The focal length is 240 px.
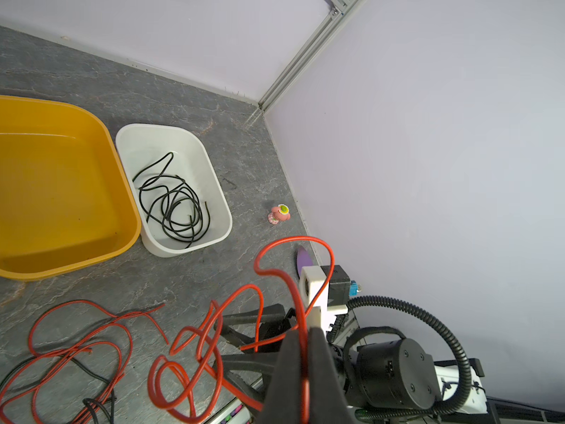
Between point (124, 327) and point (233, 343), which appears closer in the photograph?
point (233, 343)

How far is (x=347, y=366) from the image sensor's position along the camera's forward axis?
0.272 meters

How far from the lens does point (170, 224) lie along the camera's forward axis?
0.483 m

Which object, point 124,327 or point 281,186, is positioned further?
point 281,186

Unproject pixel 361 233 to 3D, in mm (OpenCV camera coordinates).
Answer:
(239, 59, 701)

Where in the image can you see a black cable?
(98, 405)

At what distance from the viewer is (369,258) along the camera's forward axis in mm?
692

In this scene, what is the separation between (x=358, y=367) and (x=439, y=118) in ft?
1.800

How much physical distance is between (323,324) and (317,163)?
1.959ft

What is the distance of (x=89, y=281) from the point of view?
38.3 cm

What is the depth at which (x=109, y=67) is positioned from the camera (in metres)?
0.546

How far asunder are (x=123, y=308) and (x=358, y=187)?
1.965ft

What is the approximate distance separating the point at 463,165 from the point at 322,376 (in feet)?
2.050

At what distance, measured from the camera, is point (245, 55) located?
0.708 metres

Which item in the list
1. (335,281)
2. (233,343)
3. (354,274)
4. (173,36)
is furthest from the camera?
(354,274)

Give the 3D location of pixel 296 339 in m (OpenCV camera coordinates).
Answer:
(0.006, 0.042, 0.085)

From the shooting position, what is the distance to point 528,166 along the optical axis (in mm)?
448

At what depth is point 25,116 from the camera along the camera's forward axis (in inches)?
15.01
